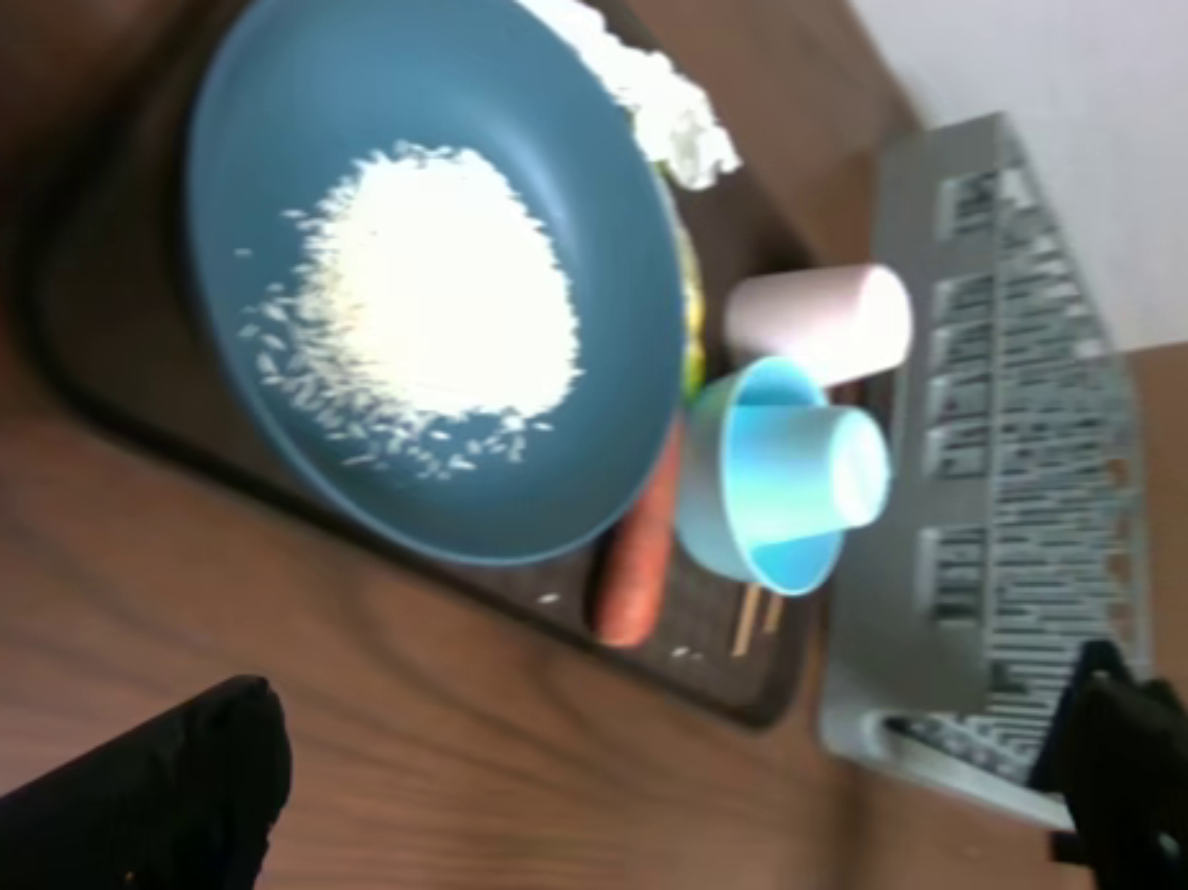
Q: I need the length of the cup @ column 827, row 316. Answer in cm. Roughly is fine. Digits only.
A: 10
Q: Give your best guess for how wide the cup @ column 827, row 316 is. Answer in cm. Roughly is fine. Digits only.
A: 7
